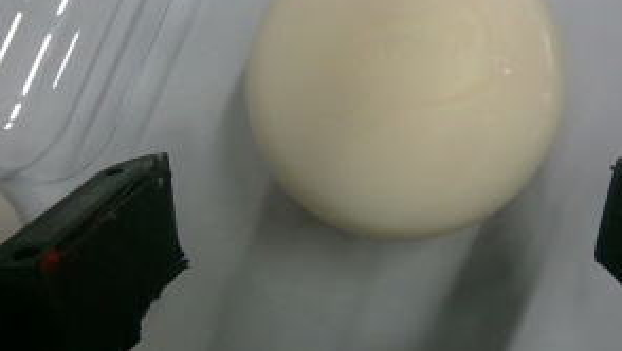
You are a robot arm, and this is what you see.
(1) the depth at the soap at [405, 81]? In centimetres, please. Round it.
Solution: 9cm.
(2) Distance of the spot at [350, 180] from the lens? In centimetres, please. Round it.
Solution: 9cm.
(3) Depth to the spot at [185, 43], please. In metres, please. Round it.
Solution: 0.13m.
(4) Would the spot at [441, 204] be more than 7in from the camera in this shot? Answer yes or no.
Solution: No.
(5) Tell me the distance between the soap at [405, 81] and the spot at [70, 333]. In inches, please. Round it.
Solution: 3in.
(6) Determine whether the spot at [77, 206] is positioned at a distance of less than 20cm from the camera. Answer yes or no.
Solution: Yes.
